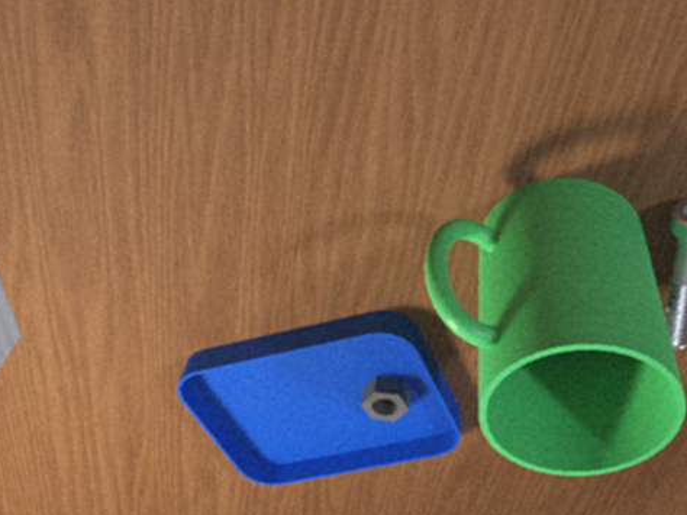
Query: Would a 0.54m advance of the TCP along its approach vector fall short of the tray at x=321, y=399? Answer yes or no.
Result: no
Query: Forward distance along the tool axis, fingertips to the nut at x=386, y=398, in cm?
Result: 27.0
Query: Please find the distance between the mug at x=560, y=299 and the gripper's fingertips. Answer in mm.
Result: 257
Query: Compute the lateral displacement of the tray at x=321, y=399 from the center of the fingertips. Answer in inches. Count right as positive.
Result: -3.2
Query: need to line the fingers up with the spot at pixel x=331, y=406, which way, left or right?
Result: left
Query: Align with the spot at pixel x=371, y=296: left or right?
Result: left
